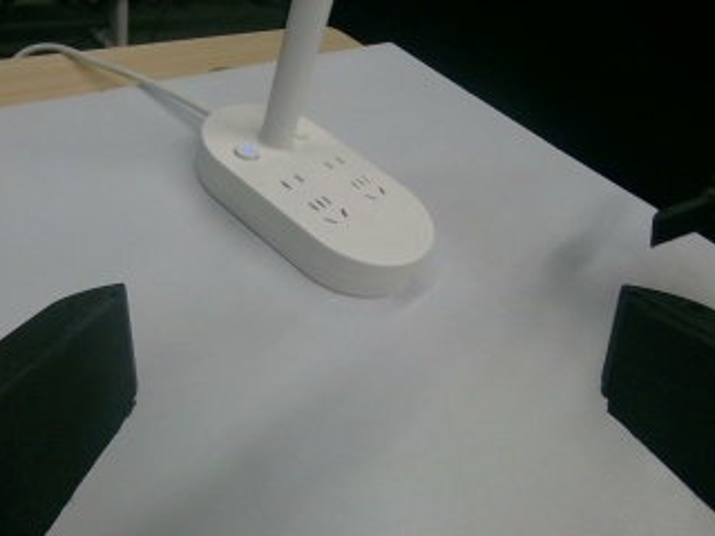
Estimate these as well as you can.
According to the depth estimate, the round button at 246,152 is 308 millimetres from the camera.
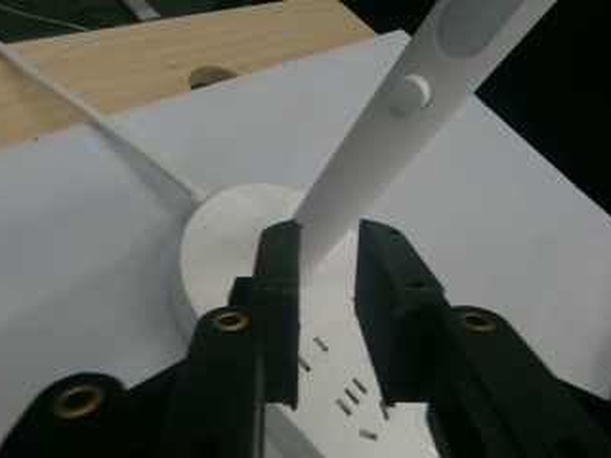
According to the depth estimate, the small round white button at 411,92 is 108 millimetres from the camera.
